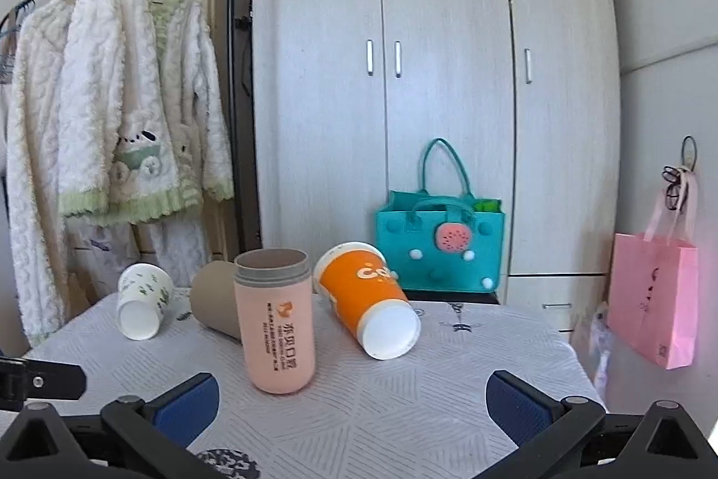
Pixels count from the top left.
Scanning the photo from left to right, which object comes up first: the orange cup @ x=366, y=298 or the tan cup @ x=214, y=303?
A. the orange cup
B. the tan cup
B. the tan cup
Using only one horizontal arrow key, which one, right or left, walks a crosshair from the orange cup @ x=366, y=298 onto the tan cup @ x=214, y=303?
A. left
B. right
A. left
